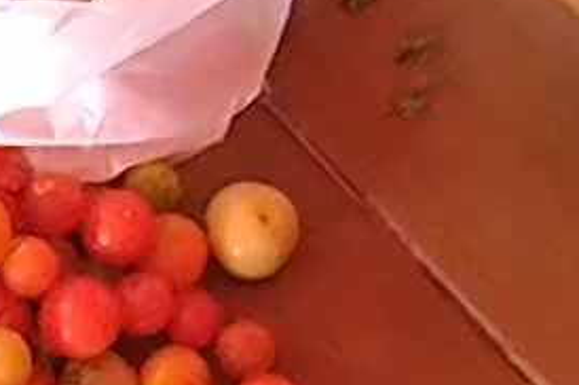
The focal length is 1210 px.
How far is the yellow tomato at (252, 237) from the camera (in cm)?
35.0
